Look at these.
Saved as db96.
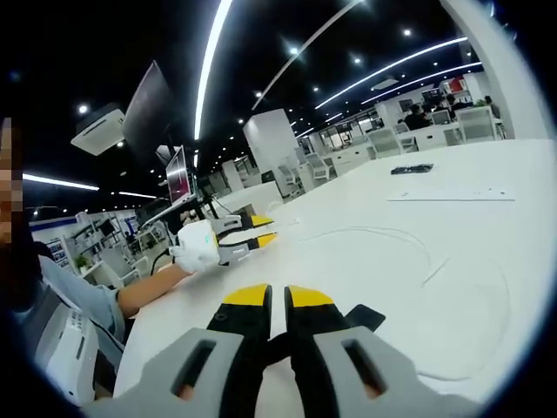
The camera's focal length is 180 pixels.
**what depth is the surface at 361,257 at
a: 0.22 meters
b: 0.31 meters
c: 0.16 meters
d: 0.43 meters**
a

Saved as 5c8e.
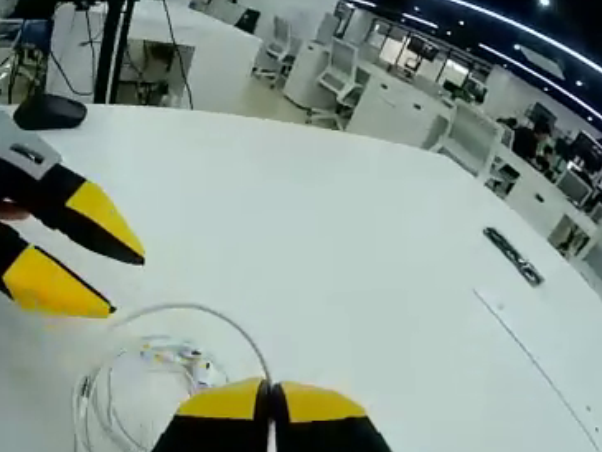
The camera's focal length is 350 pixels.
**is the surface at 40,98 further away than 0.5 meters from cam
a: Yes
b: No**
b

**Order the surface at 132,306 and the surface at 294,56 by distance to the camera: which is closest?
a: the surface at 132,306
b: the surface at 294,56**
a

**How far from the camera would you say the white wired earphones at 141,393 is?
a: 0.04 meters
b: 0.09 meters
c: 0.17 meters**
c

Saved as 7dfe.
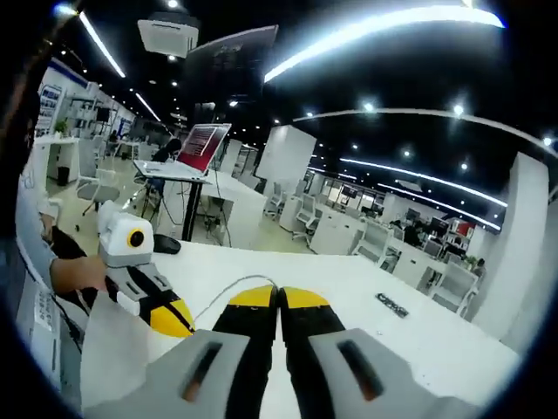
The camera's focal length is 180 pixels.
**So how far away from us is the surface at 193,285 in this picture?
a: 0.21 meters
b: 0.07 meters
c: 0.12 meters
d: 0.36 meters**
d

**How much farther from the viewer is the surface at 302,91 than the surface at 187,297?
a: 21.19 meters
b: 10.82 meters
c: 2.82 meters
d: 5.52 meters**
c

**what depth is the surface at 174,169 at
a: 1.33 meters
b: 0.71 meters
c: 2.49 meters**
b

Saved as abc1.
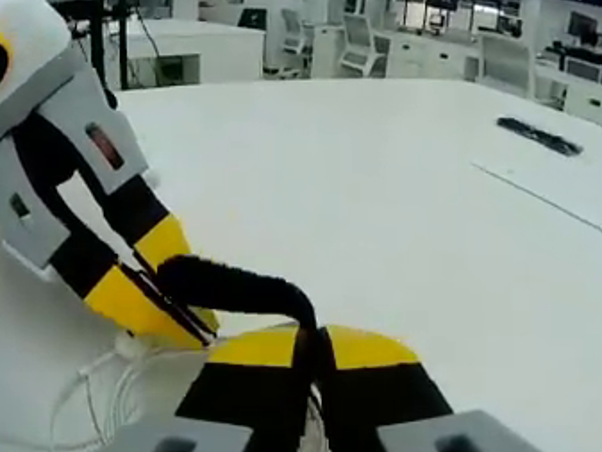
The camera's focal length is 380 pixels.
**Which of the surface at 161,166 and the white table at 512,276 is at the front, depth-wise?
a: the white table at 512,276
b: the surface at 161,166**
a

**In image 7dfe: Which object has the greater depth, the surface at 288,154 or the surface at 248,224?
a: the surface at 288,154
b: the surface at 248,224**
a

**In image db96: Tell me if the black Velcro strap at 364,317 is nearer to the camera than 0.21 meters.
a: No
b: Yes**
b

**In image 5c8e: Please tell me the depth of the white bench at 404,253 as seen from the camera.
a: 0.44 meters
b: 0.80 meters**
a

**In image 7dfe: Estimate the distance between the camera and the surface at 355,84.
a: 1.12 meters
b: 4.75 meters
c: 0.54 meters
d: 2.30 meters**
d

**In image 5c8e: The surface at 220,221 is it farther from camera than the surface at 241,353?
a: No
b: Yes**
b

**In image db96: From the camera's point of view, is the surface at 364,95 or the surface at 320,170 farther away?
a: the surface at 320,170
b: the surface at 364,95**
b

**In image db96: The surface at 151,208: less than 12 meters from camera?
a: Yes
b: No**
a

